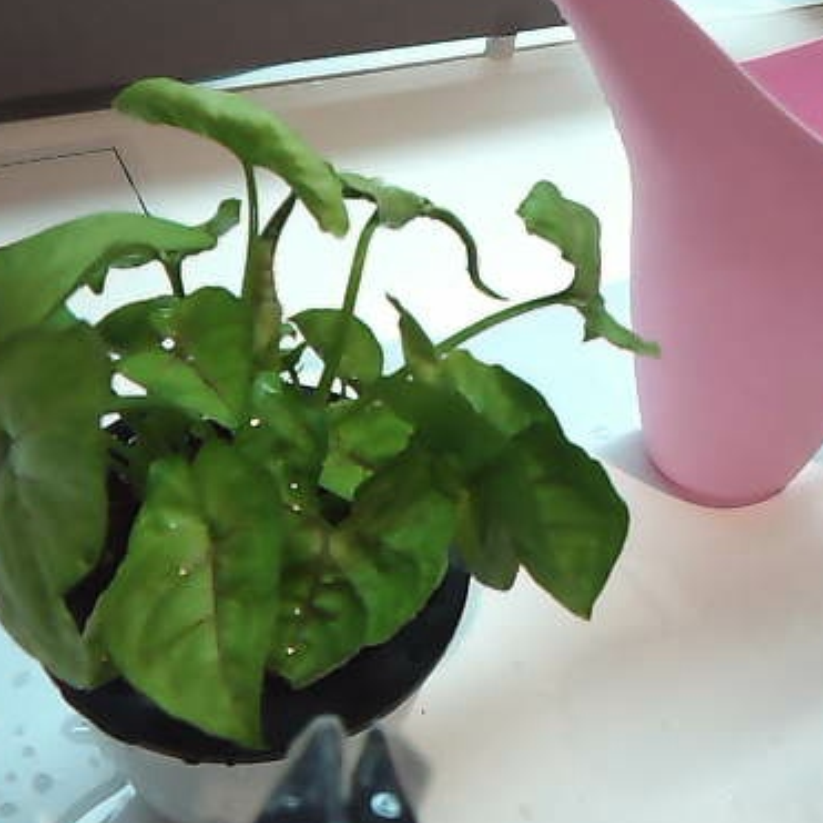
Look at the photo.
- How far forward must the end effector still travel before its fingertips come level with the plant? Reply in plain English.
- Ignoring sideways offset, the plant is ahead of the fingertips along the approach axis by 5 inches.
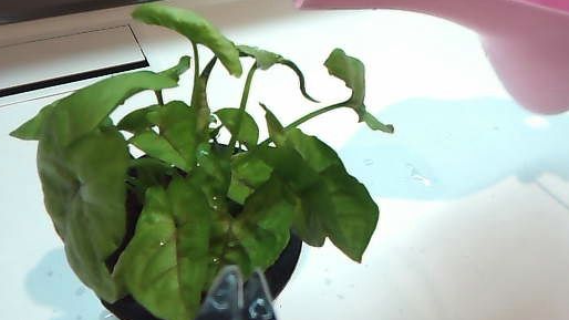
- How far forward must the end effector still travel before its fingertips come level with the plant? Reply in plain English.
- Ignoring sideways offset, the plant is ahead of the fingertips along the approach axis by 4 inches.
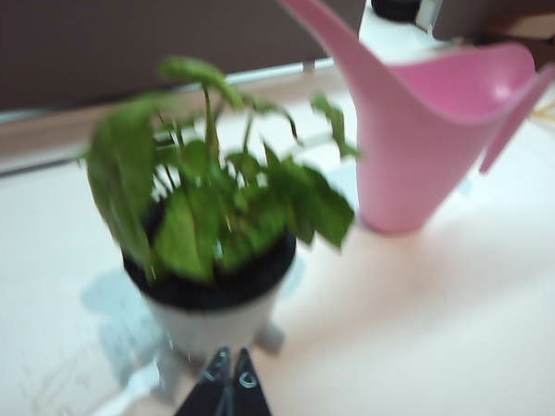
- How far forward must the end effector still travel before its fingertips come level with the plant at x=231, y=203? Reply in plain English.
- Ignoring sideways offset, the plant is ahead of the fingertips along the approach axis by 6 inches.
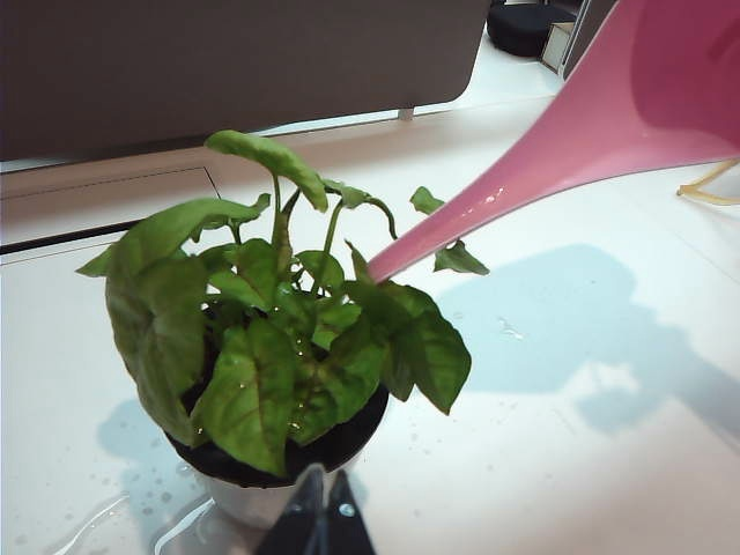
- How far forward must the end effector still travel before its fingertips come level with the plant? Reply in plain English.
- Ignoring sideways offset, the plant is ahead of the fingertips along the approach axis by 4 inches.
